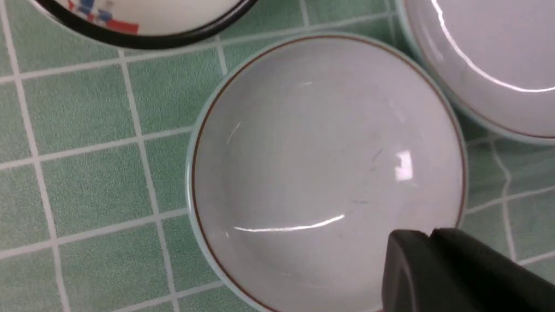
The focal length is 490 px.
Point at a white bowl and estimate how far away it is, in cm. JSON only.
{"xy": [327, 164], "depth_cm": 25.8}
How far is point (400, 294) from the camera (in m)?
0.105
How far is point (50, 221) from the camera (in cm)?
22.8
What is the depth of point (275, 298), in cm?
23.0
